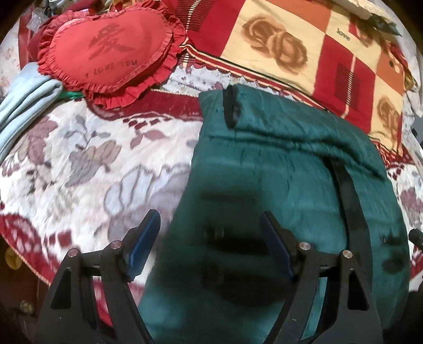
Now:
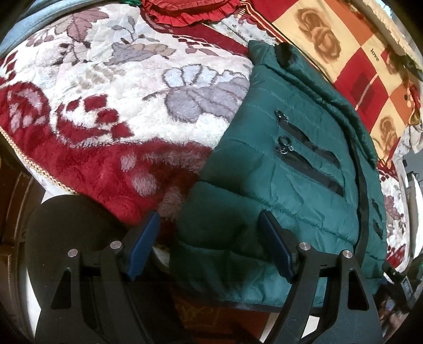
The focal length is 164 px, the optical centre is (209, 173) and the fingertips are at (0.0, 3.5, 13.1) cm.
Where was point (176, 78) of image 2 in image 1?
[115, 202]
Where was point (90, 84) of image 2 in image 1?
[58, 216]
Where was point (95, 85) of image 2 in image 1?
[61, 218]
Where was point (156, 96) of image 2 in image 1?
[102, 230]
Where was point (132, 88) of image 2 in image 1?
[85, 223]
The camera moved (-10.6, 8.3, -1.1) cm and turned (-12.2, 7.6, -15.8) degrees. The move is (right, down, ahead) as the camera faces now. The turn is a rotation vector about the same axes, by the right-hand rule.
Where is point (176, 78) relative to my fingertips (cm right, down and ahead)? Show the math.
Match in image 1: (115, 202)
Lens distortion: too large to triangulate
Depth by eye ~ 18.3 cm
Right of the camera ~ -4.2 cm
Down from the camera ~ -12.3 cm
Offset = (right, down, depth) - fingertips = (-4.2, -12.3, 18.3) - (0.0, 3.5, 13.1) = (-4.2, -15.8, 5.2) cm
Would closing now pinch that exact spot? no
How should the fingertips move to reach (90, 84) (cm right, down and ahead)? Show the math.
Match in image 1: (58, 216)
Lens distortion: too large to triangulate
Depth by eye ~ 15.0 cm
Right of the camera ~ -15.8 cm
Down from the camera ~ -11.9 cm
Offset = (right, down, depth) - fingertips = (-15.8, -11.9, 15.0) - (0.0, 3.5, 13.1) = (-15.8, -15.4, 1.9) cm
Would closing now pinch that exact spot? no
